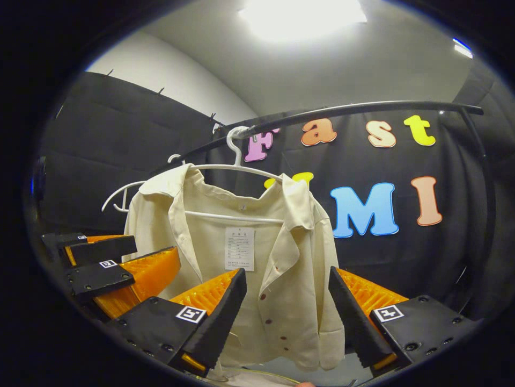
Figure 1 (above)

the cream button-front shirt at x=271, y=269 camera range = 267 mm
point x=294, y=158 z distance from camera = 1007 mm
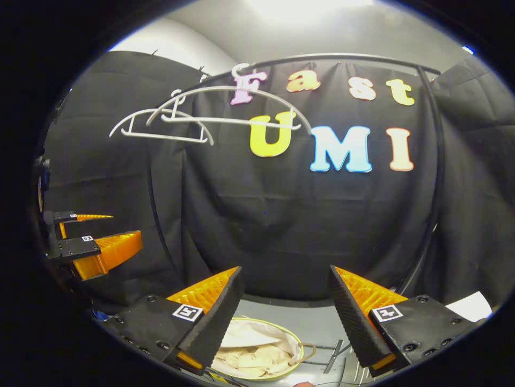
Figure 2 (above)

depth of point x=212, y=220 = 1060 mm
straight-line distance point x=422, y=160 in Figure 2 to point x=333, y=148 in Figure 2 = 574 mm
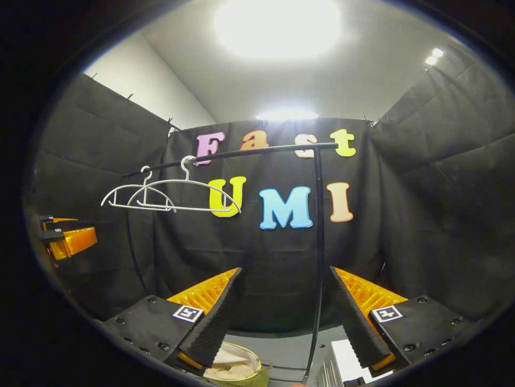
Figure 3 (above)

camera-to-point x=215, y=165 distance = 1302 mm
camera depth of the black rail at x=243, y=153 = 481 mm
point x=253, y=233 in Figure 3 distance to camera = 1072 mm
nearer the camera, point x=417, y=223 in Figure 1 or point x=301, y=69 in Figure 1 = point x=417, y=223 in Figure 1
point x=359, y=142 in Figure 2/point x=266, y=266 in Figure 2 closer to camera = point x=359, y=142 in Figure 2
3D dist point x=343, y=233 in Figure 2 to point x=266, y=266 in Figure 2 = 521 mm
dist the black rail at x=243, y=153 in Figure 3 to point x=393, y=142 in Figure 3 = 948 mm
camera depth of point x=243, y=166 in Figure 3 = 1253 mm
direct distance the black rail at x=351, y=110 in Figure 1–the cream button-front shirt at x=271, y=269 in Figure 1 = 320 mm
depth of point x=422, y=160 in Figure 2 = 635 mm
